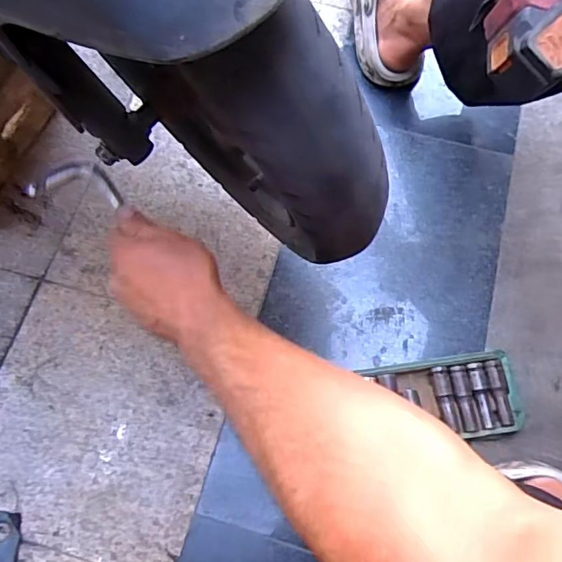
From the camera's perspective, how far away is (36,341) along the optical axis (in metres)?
0.66

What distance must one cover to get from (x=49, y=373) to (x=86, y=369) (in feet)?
0.15

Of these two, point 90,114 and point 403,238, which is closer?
point 90,114

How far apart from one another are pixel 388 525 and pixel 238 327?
16.1 cm

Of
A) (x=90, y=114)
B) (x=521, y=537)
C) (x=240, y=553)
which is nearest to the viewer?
(x=521, y=537)

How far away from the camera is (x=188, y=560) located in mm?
580

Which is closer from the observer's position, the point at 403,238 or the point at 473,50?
the point at 473,50

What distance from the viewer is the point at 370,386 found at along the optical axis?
300mm

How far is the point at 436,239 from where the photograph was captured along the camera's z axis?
2.355 feet

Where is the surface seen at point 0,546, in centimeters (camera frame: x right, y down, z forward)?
(-32.3, 30.6, 57.8)

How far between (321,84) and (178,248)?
0.584 feet

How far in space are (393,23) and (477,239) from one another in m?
0.33

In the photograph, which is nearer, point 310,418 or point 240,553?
point 310,418

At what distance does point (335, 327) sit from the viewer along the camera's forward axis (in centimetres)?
67.2

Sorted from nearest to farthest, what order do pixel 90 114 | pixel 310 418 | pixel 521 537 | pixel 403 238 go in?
pixel 521 537, pixel 310 418, pixel 90 114, pixel 403 238

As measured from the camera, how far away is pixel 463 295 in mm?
687

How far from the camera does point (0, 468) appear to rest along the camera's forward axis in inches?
23.98

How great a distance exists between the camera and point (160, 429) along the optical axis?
62.7 centimetres

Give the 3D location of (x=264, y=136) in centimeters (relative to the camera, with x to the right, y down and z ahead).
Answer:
(-0.9, -8.1, 28.1)

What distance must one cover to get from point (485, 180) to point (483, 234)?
0.09 m

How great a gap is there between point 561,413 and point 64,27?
665 mm

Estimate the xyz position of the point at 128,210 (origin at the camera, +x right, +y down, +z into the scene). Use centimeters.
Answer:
(-13.1, -6.0, 43.0)

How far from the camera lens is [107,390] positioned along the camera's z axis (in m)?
0.64
